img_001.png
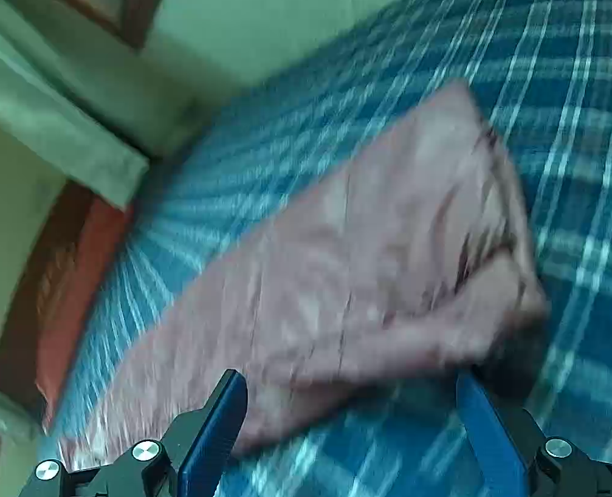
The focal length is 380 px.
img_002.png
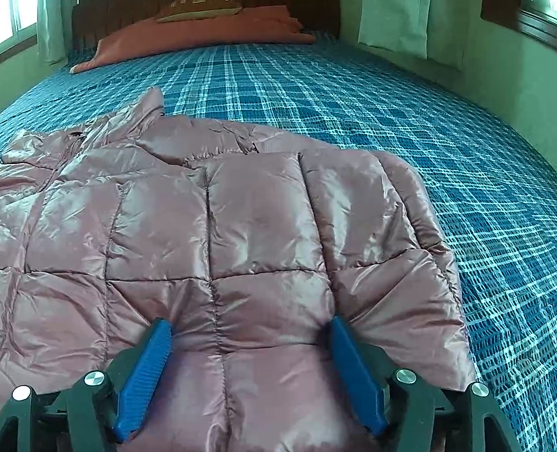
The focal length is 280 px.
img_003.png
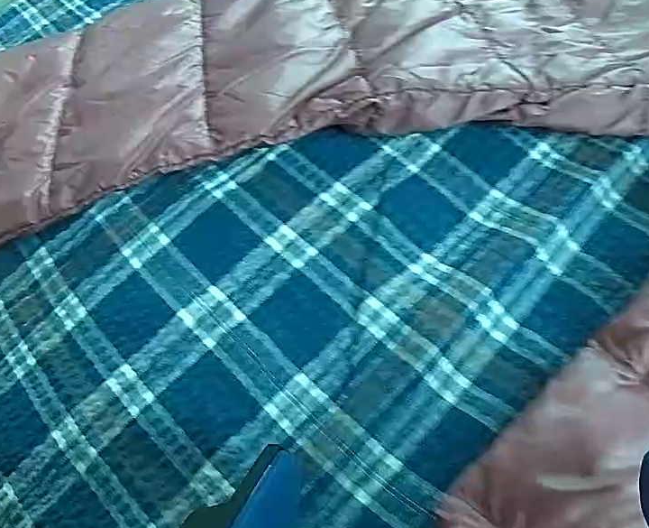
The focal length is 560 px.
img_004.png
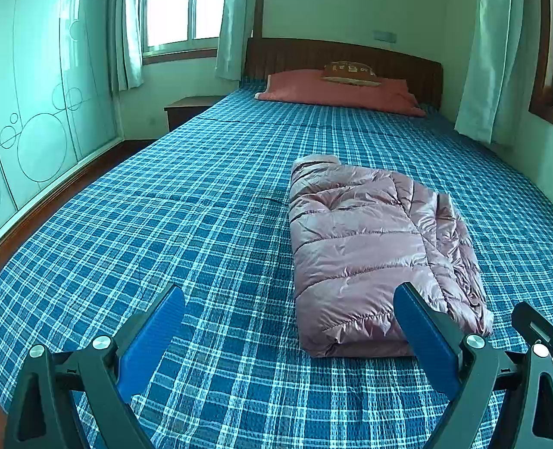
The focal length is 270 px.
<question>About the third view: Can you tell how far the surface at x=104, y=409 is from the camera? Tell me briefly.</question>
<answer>16.1 centimetres or so.</answer>
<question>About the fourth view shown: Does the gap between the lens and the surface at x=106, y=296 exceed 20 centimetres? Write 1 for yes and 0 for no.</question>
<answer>1</answer>
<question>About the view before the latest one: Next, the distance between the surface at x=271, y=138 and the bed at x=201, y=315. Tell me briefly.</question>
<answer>It's about 7.6 centimetres.</answer>
